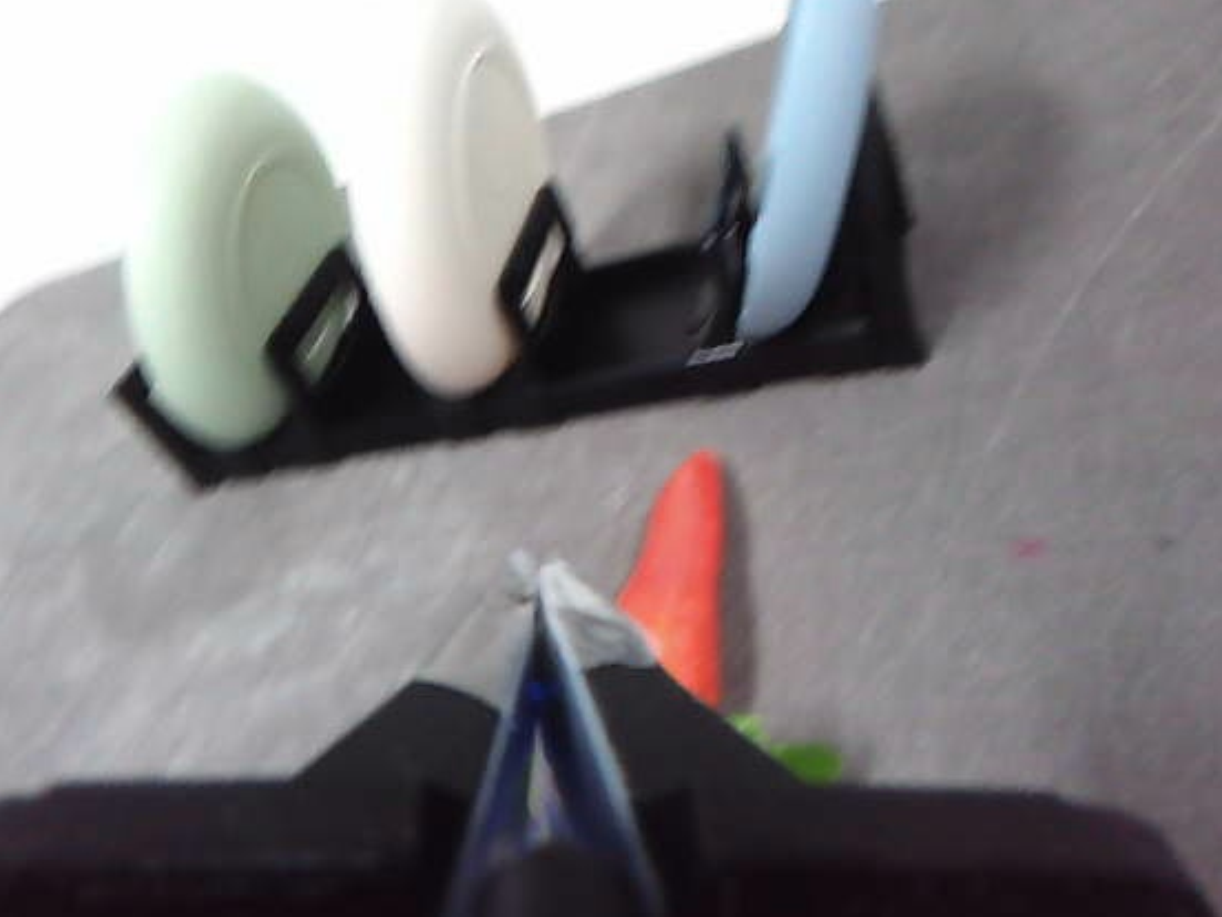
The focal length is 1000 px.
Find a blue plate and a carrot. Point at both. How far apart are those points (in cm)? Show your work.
Blue plate: at (815, 89), depth ≈ 32.3 cm
Carrot: at (682, 577), depth ≈ 34.5 cm
Gap in the image plane ≈ 16.6 cm
Depth gap = 34.5 − 32.3 = 2.2 cm
Distance = √(gap in the image plane² + depth gap²) = √(16.6² + 2.2²) = 16.7 cm
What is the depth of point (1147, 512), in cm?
31.3
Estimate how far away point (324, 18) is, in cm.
81.0
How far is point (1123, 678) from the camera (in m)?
0.278
